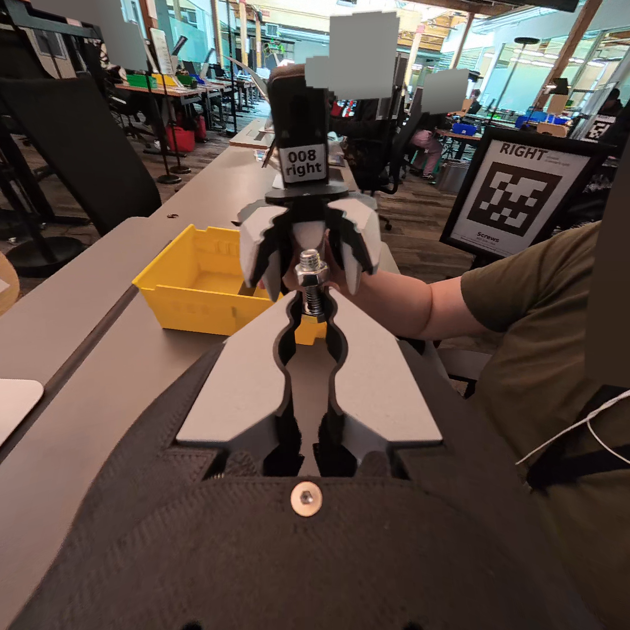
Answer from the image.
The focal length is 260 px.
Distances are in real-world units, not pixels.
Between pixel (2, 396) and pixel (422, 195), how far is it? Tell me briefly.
Roughly 4248 mm in a straight line.
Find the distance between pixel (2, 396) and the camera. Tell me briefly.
338 mm.
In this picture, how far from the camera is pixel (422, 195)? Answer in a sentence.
Pixel (422, 195) sits about 3692 mm away.
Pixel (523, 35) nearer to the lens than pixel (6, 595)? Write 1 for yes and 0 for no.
0
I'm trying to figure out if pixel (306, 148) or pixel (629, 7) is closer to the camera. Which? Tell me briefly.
Pixel (306, 148), I think.
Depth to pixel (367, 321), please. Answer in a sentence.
I'd estimate 106 mm.
